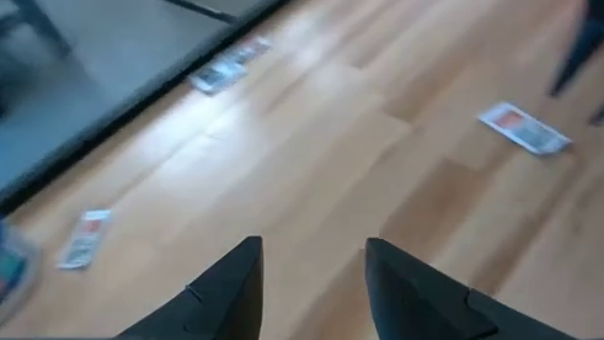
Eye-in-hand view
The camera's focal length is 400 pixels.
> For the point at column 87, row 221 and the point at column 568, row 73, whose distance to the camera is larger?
point at column 87, row 221
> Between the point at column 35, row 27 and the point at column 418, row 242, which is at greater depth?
point at column 35, row 27
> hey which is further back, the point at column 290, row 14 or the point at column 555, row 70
point at column 290, row 14
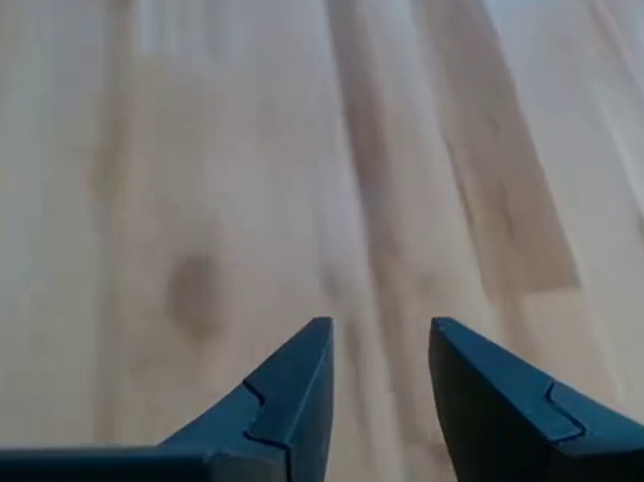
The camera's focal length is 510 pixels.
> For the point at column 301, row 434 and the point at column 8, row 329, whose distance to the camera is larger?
point at column 8, row 329
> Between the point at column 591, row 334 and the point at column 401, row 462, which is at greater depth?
point at column 591, row 334
